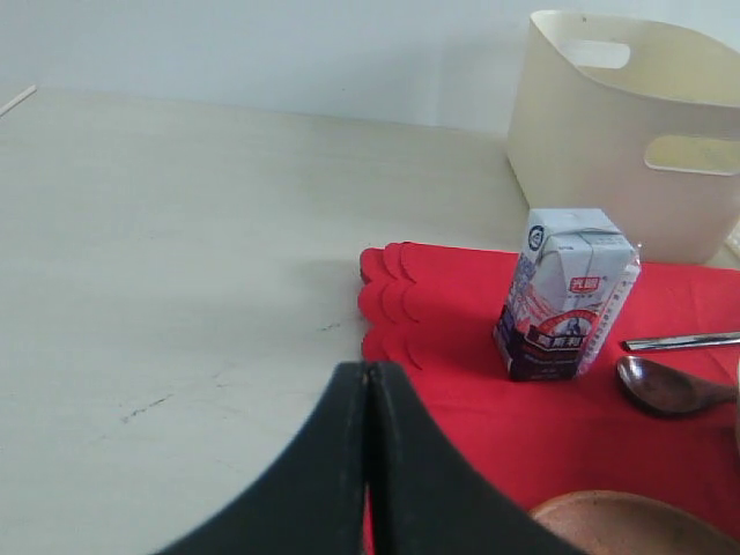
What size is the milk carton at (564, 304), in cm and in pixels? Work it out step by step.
Real span ~ 10.7 cm
Endpoints: (542, 379), (594, 209)
Apparent span = sqrt((594 - 542)**2 + (379 - 209)**2) = 178 px
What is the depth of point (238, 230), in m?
0.473
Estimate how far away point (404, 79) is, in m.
0.650
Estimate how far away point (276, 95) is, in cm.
66.8
